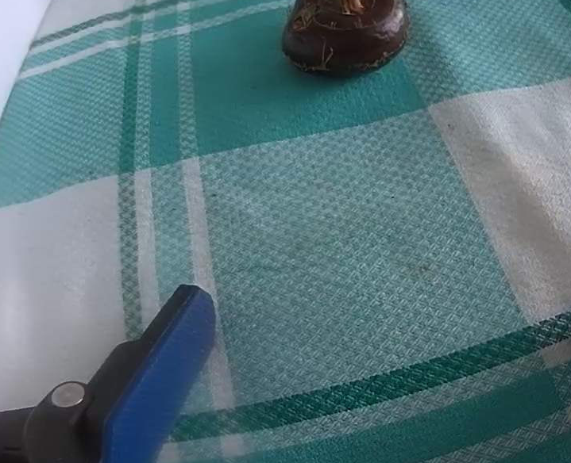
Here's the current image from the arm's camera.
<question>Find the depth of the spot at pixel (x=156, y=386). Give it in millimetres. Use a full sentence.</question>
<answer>Along the camera's viewing axis, the spot at pixel (x=156, y=386) is 93 millimetres out.</answer>
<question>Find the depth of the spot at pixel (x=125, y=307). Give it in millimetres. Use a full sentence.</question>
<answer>Along the camera's viewing axis, the spot at pixel (x=125, y=307) is 133 millimetres out.</answer>
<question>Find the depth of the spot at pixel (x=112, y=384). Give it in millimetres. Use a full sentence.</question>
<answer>Along the camera's viewing axis, the spot at pixel (x=112, y=384) is 85 millimetres out.</answer>
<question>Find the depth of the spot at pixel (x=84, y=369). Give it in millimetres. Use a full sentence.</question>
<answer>Along the camera's viewing axis, the spot at pixel (x=84, y=369) is 126 millimetres out.</answer>
